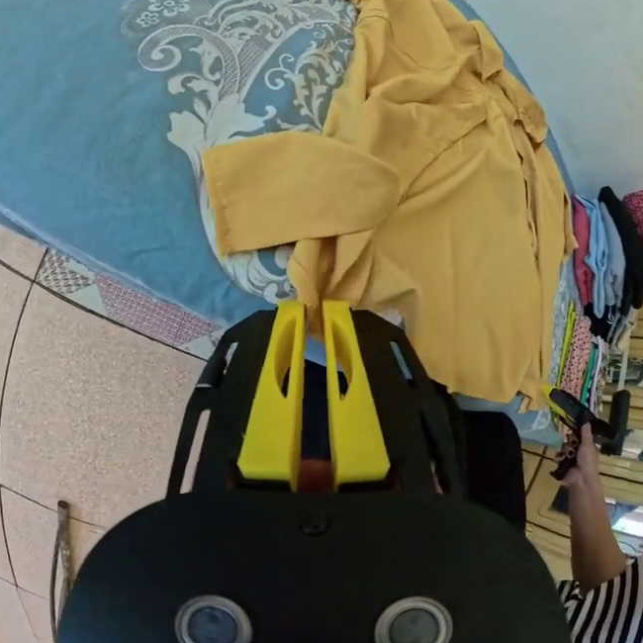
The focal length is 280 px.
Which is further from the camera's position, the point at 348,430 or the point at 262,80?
the point at 262,80

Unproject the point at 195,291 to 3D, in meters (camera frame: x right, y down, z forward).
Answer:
(-0.090, -0.021, 0.185)

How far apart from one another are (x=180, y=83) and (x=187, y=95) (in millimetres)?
13

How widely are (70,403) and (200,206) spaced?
2.587 feet

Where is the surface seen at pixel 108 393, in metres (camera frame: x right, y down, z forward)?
(-0.576, 0.199, 0.606)

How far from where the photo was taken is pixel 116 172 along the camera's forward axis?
0.132 m

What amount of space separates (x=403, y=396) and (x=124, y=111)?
0.766 feet

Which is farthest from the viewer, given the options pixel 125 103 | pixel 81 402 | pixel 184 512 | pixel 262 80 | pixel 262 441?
pixel 81 402

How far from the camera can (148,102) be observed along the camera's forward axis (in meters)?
0.134

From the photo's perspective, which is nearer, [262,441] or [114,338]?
[262,441]

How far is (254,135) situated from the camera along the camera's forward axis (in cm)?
17.6

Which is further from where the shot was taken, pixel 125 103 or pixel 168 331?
pixel 168 331

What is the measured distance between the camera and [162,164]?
0.147 meters

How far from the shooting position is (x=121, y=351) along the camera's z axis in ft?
2.022

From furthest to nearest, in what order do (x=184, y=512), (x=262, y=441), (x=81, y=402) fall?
(x=81, y=402)
(x=262, y=441)
(x=184, y=512)

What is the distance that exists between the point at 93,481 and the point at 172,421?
0.356 m

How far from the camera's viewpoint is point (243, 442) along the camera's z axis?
0.068 m

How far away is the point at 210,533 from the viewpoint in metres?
0.044

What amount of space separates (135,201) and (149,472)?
0.847 metres

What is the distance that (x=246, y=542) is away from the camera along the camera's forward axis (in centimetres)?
4.4

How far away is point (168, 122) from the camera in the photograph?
0.144m

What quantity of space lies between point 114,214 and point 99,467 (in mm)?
861

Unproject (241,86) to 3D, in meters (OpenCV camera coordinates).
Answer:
(-0.062, -0.185, 0.167)
